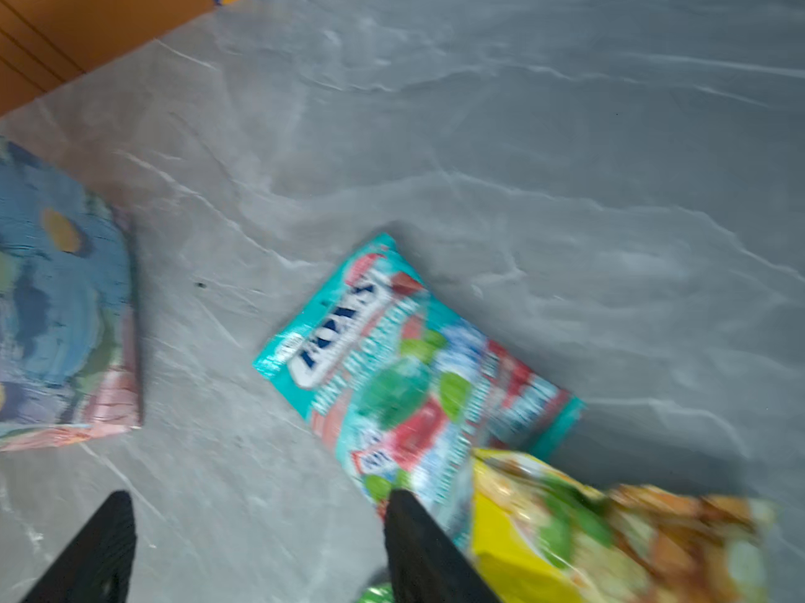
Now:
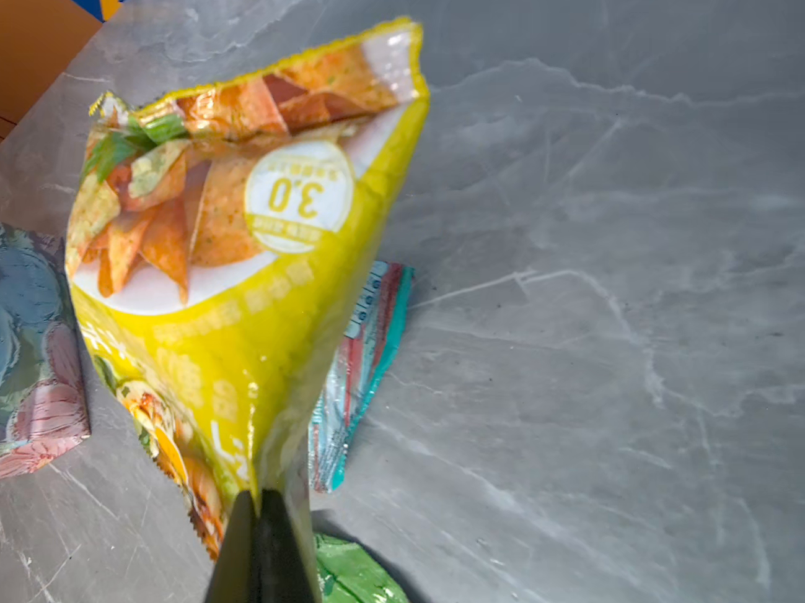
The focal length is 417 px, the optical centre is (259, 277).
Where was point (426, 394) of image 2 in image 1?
hidden
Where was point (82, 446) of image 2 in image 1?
[129, 435]
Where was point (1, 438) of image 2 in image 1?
[70, 419]
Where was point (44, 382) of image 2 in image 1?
[114, 368]
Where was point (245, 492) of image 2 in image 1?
moved
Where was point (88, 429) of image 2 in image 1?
[141, 421]
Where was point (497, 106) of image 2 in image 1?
[660, 244]
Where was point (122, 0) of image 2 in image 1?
out of view
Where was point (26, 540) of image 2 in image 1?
[39, 515]
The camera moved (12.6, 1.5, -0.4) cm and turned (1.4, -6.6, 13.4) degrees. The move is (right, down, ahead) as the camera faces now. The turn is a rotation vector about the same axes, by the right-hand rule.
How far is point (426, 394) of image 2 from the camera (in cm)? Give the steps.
Match in image 1: hidden, so can't triangulate
Depth by eye ≈ 22.1 cm
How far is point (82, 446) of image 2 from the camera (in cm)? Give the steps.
Match in image 1: (129, 435)
Lens distortion: small, but non-square pixels can throw off triangulation
Depth by eye ≈ 39.0 cm
